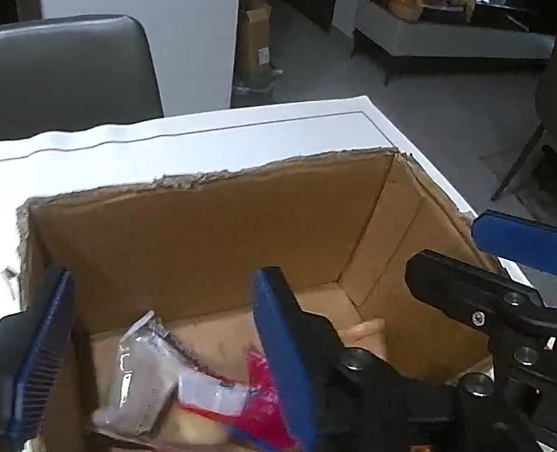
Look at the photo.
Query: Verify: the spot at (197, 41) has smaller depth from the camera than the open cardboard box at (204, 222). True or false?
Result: false
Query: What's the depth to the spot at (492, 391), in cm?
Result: ~8.2 centimetres
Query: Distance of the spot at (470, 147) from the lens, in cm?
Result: ~199.5 centimetres
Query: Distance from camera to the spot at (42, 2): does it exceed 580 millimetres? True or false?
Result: true
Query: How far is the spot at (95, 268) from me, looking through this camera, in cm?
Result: ~24.4 centimetres
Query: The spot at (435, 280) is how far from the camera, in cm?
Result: ~14.5 centimetres
